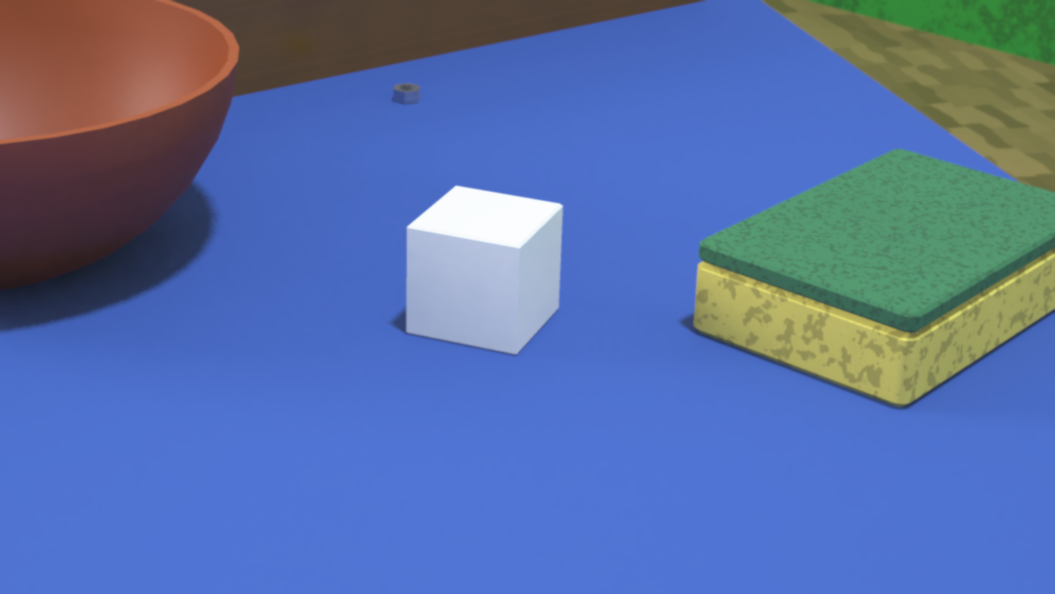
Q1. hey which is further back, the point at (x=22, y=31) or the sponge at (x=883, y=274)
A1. The point at (x=22, y=31) is deeper.

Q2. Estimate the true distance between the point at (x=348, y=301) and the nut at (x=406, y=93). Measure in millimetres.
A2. Best guess: 181 millimetres.

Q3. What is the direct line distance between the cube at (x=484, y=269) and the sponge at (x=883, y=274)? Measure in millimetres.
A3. Close to 111 millimetres.

